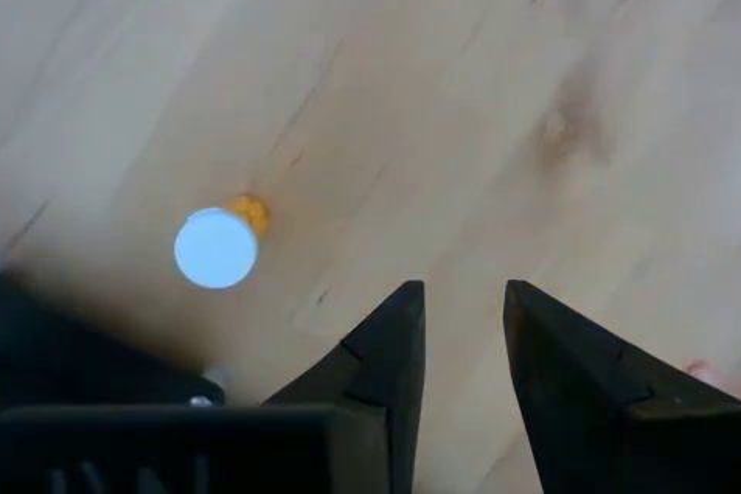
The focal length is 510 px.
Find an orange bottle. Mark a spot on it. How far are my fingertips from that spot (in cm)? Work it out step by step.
Where the fingertips would meet: pixel (459, 306), depth ≈ 11.0 cm
Orange bottle: pixel (219, 246), depth ≈ 17.2 cm
Ahead = object depth - fingertip depth = 17.2 - 11.0 = 6.2 cm
Right of the fingertips ≈ -7.6 cm
Down from the fingertips ≈ -1.0 cm
Straight-line distance = √(ahead² + right² + down²) = √(6.2² + (-7.6)² + (-1.0)²) = 9.9 cm
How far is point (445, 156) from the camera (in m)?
0.242
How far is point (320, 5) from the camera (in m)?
0.217
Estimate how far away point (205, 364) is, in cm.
24.3
